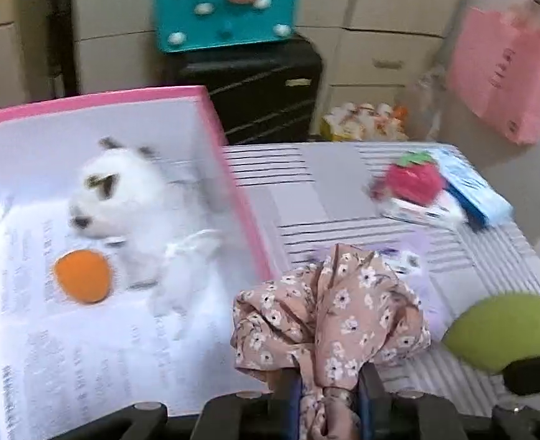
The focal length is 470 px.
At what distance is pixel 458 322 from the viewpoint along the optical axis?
19.0 centimetres

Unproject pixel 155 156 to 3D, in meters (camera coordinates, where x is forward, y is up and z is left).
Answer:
(0.398, 0.057, 0.101)

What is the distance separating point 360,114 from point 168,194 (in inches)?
44.08

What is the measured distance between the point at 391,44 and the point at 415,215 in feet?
3.139

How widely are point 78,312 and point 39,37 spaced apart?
1.082 metres

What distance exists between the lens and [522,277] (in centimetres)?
41.4

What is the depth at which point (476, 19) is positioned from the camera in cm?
99.5

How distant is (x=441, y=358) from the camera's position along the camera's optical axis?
339 millimetres

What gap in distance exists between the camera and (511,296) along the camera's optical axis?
184mm

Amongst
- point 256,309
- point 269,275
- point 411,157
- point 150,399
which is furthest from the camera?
point 411,157

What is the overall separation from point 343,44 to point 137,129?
0.958 meters

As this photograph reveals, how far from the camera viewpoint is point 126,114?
36.1cm

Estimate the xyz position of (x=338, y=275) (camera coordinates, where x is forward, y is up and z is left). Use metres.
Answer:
(0.149, -0.018, -0.022)

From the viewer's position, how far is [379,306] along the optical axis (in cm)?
13.9

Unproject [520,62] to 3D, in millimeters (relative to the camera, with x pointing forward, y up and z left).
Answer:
(899, 372, -551)

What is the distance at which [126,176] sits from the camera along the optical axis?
13.56 inches

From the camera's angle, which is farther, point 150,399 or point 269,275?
point 150,399

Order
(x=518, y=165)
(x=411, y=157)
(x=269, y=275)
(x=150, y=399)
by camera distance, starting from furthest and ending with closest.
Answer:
(x=518, y=165), (x=411, y=157), (x=150, y=399), (x=269, y=275)

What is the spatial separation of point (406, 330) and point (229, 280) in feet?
0.667

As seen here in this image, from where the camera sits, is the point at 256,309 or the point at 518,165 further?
the point at 518,165

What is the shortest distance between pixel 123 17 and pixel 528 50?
35.43 inches

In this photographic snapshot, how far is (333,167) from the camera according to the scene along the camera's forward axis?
0.492m

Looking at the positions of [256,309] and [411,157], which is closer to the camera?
[256,309]
